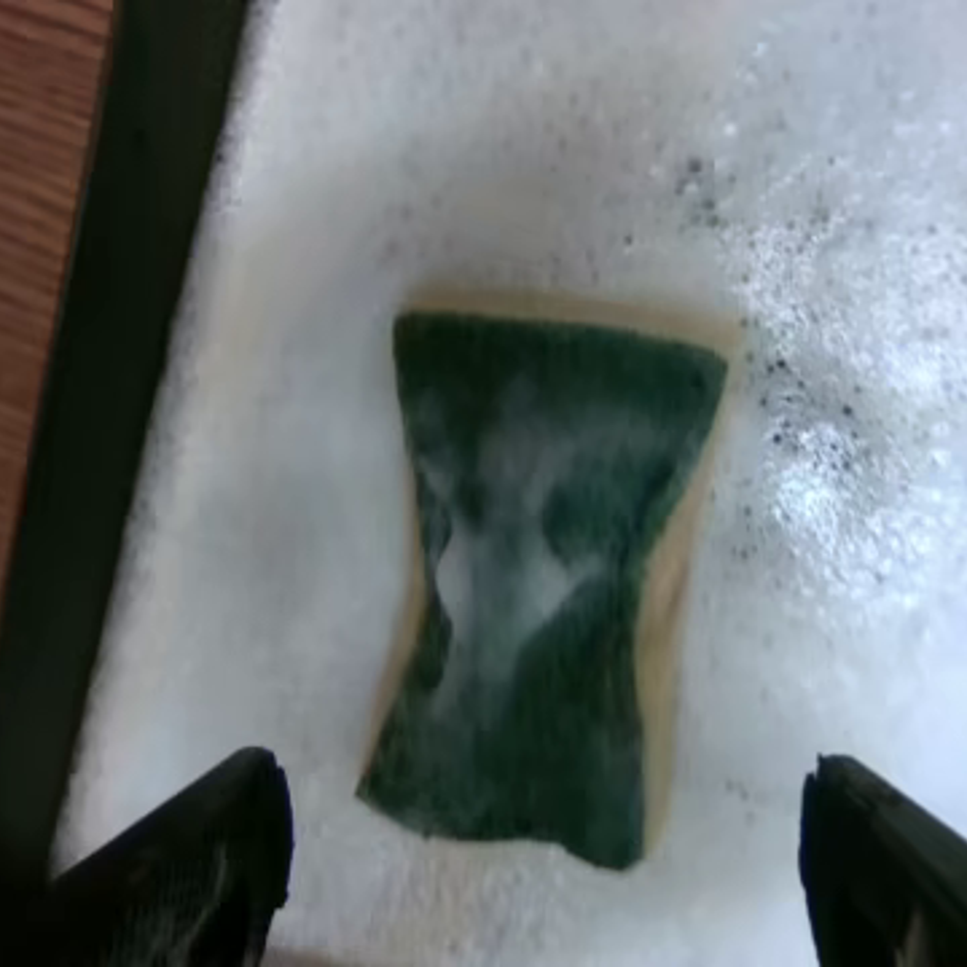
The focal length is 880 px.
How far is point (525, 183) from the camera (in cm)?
15.0
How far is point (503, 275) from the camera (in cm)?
15.2
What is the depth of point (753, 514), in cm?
15.4
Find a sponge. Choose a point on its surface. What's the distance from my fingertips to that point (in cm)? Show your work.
Where the fingertips would meet: at (537, 795), depth ≈ 9.5 cm
Sponge: at (543, 581), depth ≈ 13.7 cm
Ahead = object depth − fingertip depth = 13.7 − 9.5 = 4.2 cm
Right of the fingertips ≈ 0.1 cm
Down from the fingertips ≈ -1.9 cm
Straight-line distance = √(ahead² + right² + down²) = √(4.2² + 0.1² + (-1.9)²) = 4.6 cm
